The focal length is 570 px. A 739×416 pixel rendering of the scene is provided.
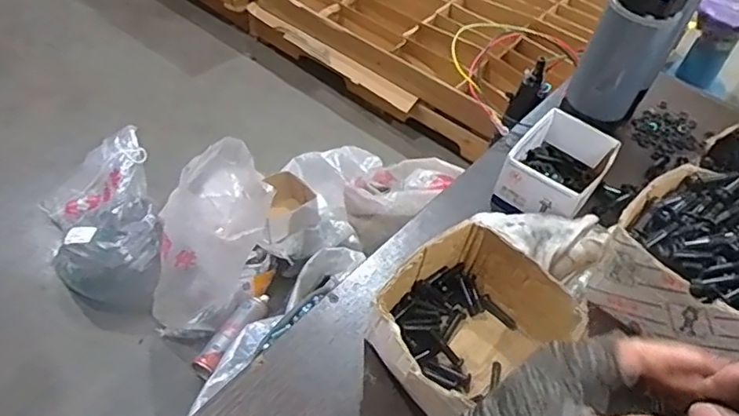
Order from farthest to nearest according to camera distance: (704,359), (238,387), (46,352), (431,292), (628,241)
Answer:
(46,352) > (431,292) > (238,387) > (628,241) > (704,359)

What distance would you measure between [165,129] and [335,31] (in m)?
0.580

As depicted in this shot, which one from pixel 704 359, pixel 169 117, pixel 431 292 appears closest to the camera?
pixel 704 359

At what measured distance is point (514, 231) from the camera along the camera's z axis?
55.8 centimetres

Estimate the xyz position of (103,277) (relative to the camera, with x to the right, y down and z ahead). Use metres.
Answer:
(-0.533, 0.139, 1.136)

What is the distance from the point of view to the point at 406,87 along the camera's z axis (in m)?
1.600

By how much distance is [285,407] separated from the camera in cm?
45.8

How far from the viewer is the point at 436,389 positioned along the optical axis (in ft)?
1.335

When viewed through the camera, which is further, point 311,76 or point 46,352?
point 311,76

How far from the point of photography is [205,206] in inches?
41.71

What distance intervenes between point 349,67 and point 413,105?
0.247 metres

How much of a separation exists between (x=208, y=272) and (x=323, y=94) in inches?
33.21

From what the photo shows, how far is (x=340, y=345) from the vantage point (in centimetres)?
49.6

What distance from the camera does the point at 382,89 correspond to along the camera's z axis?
1.673 metres

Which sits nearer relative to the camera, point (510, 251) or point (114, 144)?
point (510, 251)

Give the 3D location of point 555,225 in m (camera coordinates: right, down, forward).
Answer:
(0.185, 0.018, 0.564)

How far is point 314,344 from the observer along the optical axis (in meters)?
0.494

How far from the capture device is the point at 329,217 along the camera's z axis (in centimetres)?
133.0

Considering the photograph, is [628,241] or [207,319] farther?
[207,319]

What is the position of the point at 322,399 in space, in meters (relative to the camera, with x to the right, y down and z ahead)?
(-0.039, 0.157, 0.467)

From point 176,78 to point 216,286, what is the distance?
0.957m

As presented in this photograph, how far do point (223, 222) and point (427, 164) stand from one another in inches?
15.78

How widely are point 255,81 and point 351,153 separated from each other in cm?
57.1
